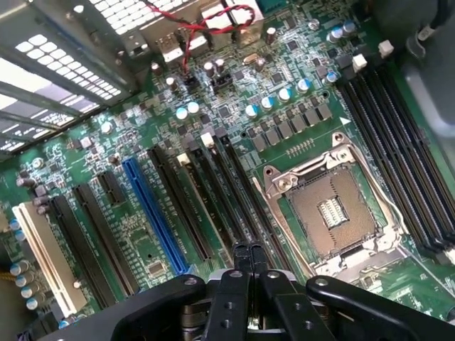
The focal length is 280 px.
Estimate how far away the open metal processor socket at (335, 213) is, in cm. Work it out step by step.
Physical size: about 8.4 cm
Opposite edges: (306, 161), (366, 267)
Size in pixels = sqrt((366 - 306)^2 + (267 - 161)^2) = 122 px
Distance from the camera = focal length * physical size / size in pixels = 280 * 8.4 / 122 = 19.3 cm
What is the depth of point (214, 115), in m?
0.205
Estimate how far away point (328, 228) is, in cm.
20.1
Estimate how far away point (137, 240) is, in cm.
20.7
